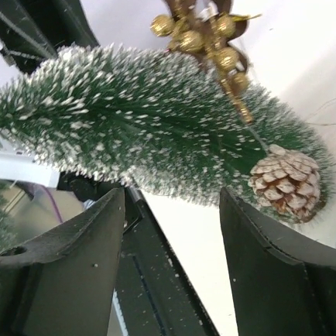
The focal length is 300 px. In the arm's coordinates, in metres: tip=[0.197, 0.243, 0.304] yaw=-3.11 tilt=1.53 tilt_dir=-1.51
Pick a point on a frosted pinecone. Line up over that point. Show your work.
Frosted pinecone: pixel (285, 181)
Where the gripper would land: (320, 298)
Offset right in the picture ≈ 0.028 m, ignoring height (the point only appears left of the landing spot because of the viewpoint)
Offset up in the picture ≈ 0.061 m
Picture right, in the arm's axes = (cos(yaw), sin(yaw)) = (cos(-3.11), sin(-3.11)) = (-1.000, -0.032)
Picture up, in the arm's axes = (-sin(yaw), cos(yaw)) = (0.032, -1.000)
Move = offset right · picture right + offset up · picture up = 0.028 · (-1.000, -0.032) + 0.061 · (0.032, -1.000) = (-0.026, -0.062) m
Goal = tip + move = (0.197, 0.243) + (-0.026, -0.062) = (0.171, 0.181) m
Distance to move = √((-0.026)² + (-0.062)²) = 0.067 m
Lined up already (within 0.02 m)? 0.067 ≥ 0.02, so no
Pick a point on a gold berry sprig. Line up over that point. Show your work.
Gold berry sprig: pixel (201, 34)
Where the gripper would land: (320, 298)
Offset right in the picture ≈ 0.028 m, ignoring height (the point only appears left of the landing spot because of the viewpoint)
Offset up in the picture ≈ 0.104 m
Picture right, in the arm's axes = (cos(yaw), sin(yaw)) = (cos(-3.11), sin(-3.11)) = (-1.000, -0.032)
Picture up, in the arm's axes = (-sin(yaw), cos(yaw)) = (0.032, -1.000)
Move = offset right · picture right + offset up · picture up = 0.028 · (-1.000, -0.032) + 0.104 · (0.032, -1.000) = (-0.025, -0.105) m
Goal = tip + move = (0.197, 0.243) + (-0.025, -0.105) = (0.172, 0.138) m
Distance to move = √((-0.025)² + (-0.105)²) = 0.108 m
Lined up already (within 0.02 m)? 0.108 ≥ 0.02, so no
